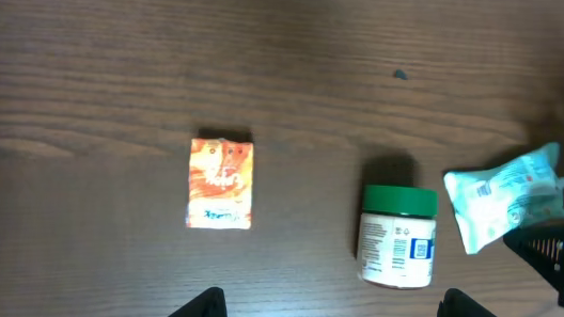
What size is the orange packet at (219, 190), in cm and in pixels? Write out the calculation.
Actual size ≈ 7.5 cm
Edge pixels: (218, 228), (221, 139)
Size in the image = √((221 − 218)² + (228 − 139)²) = 89 px
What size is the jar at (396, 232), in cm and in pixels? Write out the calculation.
Actual size ≈ 8.3 cm
Edge pixels: (393, 288), (400, 186)
Size in the image = √((400 − 393)² + (288 − 186)²) = 102 px
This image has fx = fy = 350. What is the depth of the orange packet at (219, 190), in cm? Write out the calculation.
Distance = focal length × actual size ÷ size in the image = 350 × 7.5 ÷ 89 = 29.5 cm
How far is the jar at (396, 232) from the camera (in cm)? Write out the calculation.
Distance = focal length × actual size ÷ size in the image = 350 × 8.3 ÷ 102 = 28.5 cm
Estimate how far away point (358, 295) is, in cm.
34.2
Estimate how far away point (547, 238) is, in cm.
32.4
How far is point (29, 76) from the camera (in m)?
0.29
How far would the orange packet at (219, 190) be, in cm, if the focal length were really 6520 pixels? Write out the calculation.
Distance = focal length × actual size ÷ size in the image = 6520 × 7.5 ÷ 89 = 549.4 cm
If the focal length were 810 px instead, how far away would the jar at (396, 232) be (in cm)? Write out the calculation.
Distance = focal length × actual size ÷ size in the image = 810 × 8.3 ÷ 102 = 65.9 cm
